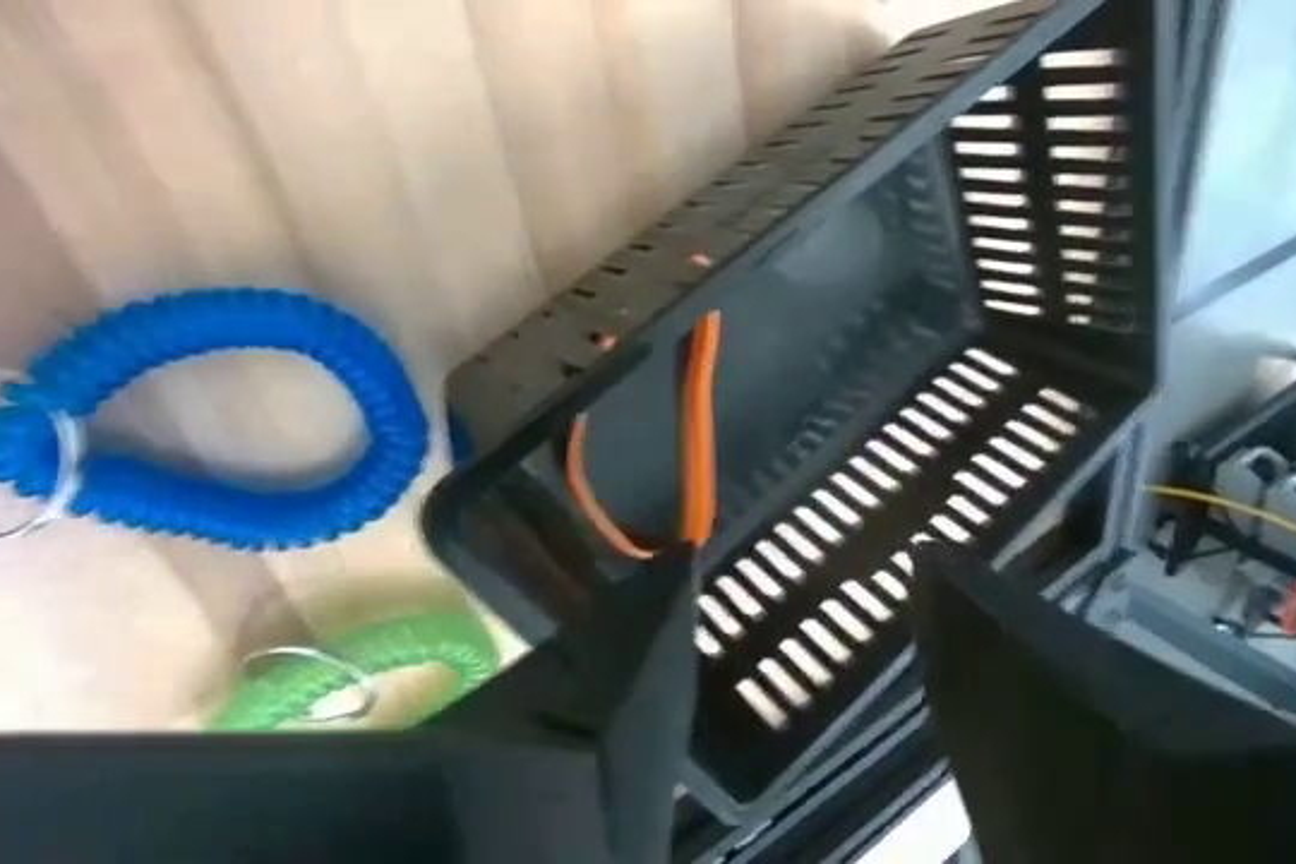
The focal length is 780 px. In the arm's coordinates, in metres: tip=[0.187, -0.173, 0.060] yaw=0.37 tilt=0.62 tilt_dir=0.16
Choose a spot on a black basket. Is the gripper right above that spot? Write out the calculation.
Black basket: pixel (918, 250)
Going straight down, the gripper lands at: (591, 390)
Gap right in the image ≈ 0.092 m
Gap up in the image ≈ 0.017 m
Image right, in the arm's axes = (cos(yaw), sin(yaw)) = (cos(0.37), sin(0.37)) = (0.932, 0.362)
Image up, in the arm's axes = (-sin(yaw), cos(yaw)) = (-0.362, 0.932)
Move = gap right · image right + gap up · image up = 0.092 · (0.932, 0.362) + 0.017 · (-0.362, 0.932) = (0.080, 0.049) m
Goal = tip + move = (0.187, -0.173) + (0.080, 0.049) = (0.267, -0.124) m
Distance to move = √(0.080² + 0.049²) = 0.094 m
Lined up (within 0.02 m)? 0.094 ≥ 0.02, so no
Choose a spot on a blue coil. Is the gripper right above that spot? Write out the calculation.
Blue coil: pixel (159, 332)
Going straight down, the gripper lands at: (591, 390)
Gap right in the image ≈ -0.068 m
Gap up in the image ≈ 0.030 m
Image right, in the arm's axes = (cos(yaw), sin(yaw)) = (cos(0.37), sin(0.37)) = (0.932, 0.362)
Image up, in the arm's axes = (-sin(yaw), cos(yaw)) = (-0.362, 0.932)
Move = gap right · image right + gap up · image up = -0.068 · (0.932, 0.362) + 0.030 · (-0.362, 0.932) = (-0.074, 0.003) m
Goal = tip + move = (0.187, -0.173) + (-0.074, 0.003) = (0.113, -0.170) m
Distance to move = √((-0.074)² + 0.003²) = 0.074 m
Lined up (within 0.02 m)? 0.074 ≥ 0.02, so no
